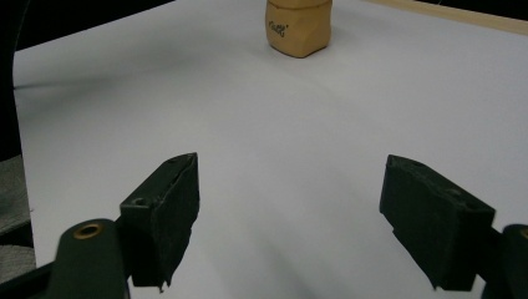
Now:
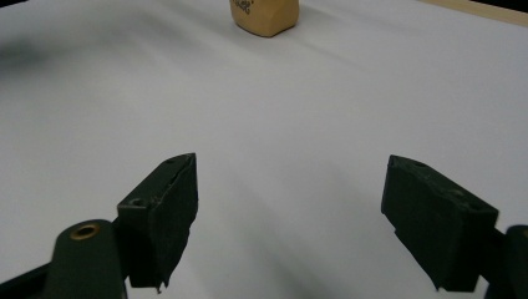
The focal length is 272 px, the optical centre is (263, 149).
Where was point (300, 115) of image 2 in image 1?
[332, 131]
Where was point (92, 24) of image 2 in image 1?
[141, 47]
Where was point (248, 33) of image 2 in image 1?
[282, 53]
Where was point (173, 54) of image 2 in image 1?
[213, 74]
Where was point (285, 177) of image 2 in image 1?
[318, 190]
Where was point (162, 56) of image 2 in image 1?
[203, 76]
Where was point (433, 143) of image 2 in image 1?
[467, 161]
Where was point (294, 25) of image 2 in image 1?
[326, 46]
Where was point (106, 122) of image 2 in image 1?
[154, 136]
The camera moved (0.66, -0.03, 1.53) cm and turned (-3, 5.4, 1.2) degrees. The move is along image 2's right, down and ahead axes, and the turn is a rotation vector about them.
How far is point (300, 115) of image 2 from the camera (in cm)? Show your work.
Match in image 1: (332, 131)
Lens distortion: small
With the camera's turn undone = (332, 131) rotated by (3, -5.4, -1.2) degrees = (305, 116)
Shift in x = 305 − 300 = 5 px, too small to triangulate
Estimated depth ≈ 22.4 cm
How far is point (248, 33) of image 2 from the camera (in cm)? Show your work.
Match in image 1: (282, 53)
Lens distortion: small
With the camera's turn undone = (282, 53) rotated by (3, -5.4, -1.2) degrees = (254, 37)
Shift in x = 254 − 248 = 6 px, too small to triangulate
Estimated depth ≈ 32.2 cm
